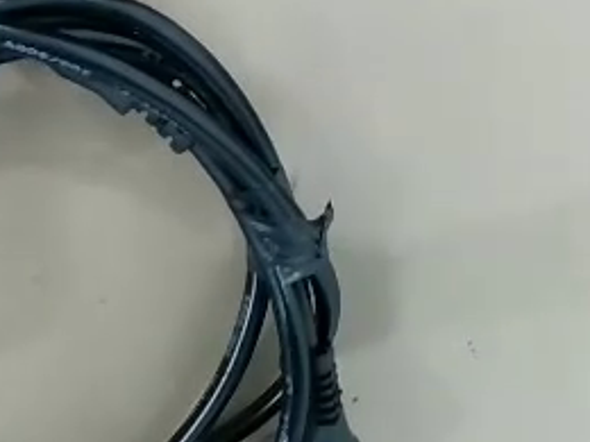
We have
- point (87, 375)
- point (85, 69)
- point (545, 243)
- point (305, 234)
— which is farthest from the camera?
point (545, 243)

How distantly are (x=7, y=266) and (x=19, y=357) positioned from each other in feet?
0.08

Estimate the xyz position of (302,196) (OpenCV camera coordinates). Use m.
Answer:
(0.002, -0.006, 0.211)

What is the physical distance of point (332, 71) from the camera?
8.03 inches

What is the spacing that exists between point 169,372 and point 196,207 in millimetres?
46

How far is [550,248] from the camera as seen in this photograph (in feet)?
0.76

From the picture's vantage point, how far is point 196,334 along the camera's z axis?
0.705 ft

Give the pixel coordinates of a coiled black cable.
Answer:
(5,289)

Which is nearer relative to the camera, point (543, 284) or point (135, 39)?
point (135, 39)

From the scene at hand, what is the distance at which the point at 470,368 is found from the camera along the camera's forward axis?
0.24 m

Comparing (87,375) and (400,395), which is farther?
(400,395)

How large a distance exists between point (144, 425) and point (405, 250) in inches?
3.39

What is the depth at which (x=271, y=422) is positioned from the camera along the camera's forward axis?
8.94 inches

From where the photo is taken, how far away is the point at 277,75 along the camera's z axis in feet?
0.66

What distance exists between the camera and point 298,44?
20.0 centimetres

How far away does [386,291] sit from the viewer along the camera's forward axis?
224 millimetres

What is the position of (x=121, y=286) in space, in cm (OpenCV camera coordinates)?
(-4.4, 1.7, 20.7)

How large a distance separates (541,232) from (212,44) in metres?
0.11
